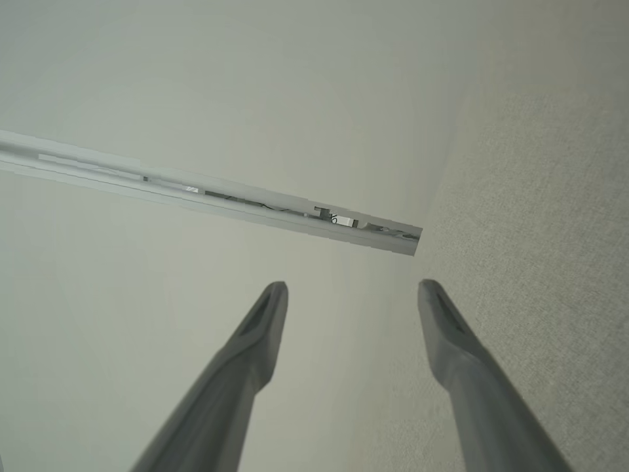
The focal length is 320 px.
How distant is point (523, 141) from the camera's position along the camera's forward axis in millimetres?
246

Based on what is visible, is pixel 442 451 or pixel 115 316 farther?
pixel 115 316

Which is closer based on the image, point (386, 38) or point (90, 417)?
point (386, 38)

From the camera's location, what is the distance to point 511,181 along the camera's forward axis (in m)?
0.25

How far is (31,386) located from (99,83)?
29.82 inches

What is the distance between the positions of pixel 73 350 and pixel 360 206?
760 millimetres

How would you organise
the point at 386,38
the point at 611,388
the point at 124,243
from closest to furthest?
1. the point at 611,388
2. the point at 386,38
3. the point at 124,243

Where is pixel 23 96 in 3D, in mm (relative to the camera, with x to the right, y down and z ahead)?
(-561, -271, 659)

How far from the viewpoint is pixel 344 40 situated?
59.1 centimetres

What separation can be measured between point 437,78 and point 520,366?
1.890 ft

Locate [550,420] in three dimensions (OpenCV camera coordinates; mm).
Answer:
(126, 99, 158)

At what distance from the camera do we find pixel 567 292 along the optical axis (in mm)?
167

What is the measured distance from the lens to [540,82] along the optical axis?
24.0 centimetres

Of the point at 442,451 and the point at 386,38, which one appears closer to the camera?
the point at 442,451

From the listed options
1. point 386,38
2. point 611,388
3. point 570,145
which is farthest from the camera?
point 386,38

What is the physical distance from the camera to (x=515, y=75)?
0.948ft

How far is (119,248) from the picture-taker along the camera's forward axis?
0.74 metres

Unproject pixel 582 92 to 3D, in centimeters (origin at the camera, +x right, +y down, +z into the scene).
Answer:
(17.3, -9.4, 18.9)

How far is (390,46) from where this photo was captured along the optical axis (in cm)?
59.0

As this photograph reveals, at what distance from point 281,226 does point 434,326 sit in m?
0.64

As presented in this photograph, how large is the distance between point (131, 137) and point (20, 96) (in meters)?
0.22

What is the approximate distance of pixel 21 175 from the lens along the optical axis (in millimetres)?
699

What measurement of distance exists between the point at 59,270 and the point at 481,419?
913mm
